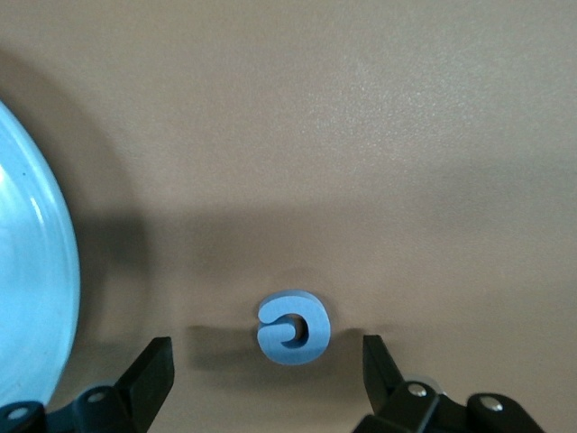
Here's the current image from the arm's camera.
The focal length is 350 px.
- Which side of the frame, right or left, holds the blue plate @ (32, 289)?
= left
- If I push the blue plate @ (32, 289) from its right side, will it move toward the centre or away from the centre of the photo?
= away from the centre
